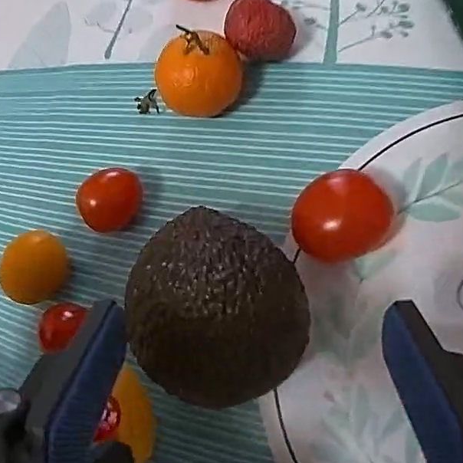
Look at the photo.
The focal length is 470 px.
Relative to the camera, the dark rough avocado sits at a depth of 13.0 centimeters.
The real-world width of the dark rough avocado is close to 6.0 centimeters.
